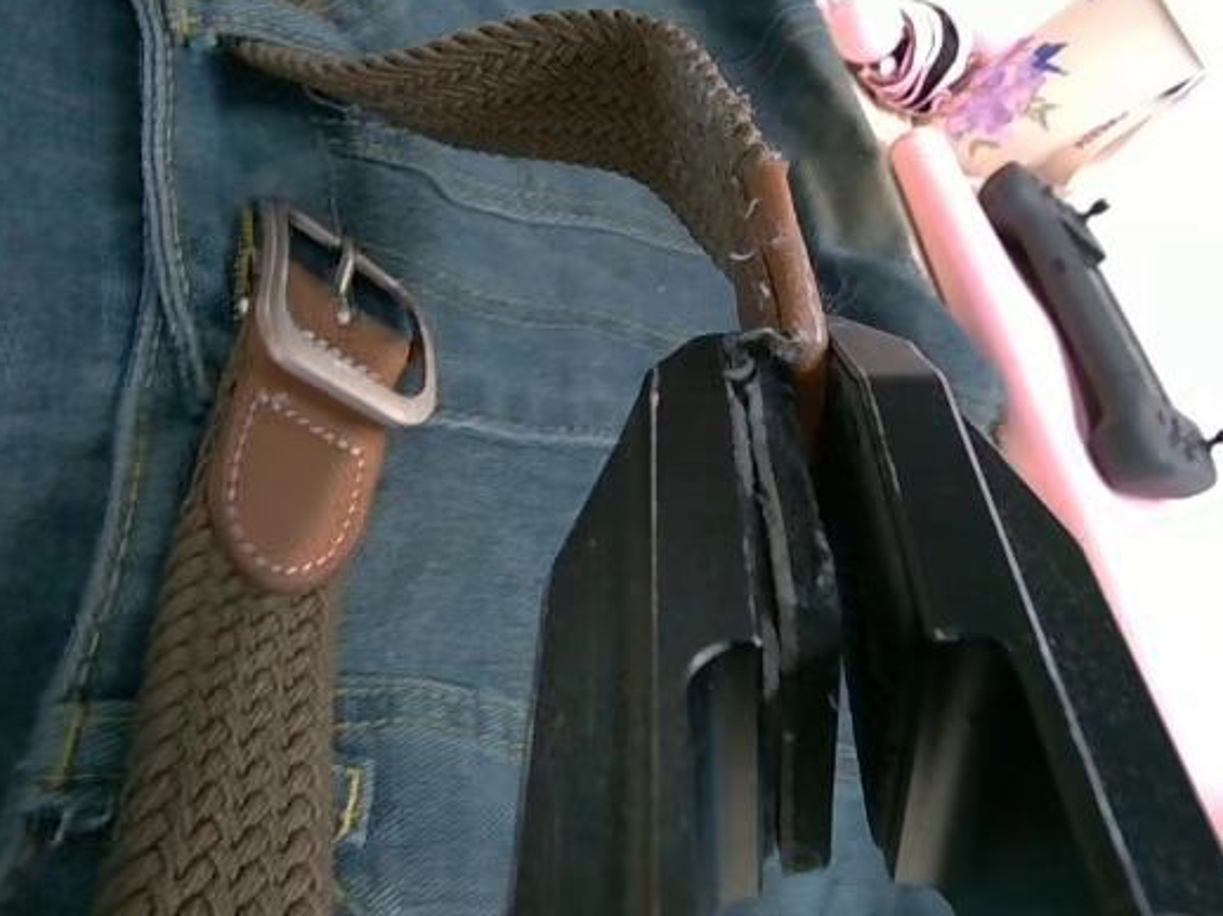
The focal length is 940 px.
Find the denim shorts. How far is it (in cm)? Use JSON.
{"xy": [116, 142], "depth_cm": 18.1}
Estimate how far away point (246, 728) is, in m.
0.14
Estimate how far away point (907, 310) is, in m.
0.33
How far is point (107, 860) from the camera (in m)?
0.12
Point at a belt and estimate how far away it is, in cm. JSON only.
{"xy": [225, 808], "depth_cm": 12.7}
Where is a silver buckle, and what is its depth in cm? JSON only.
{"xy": [293, 350], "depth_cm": 16.5}
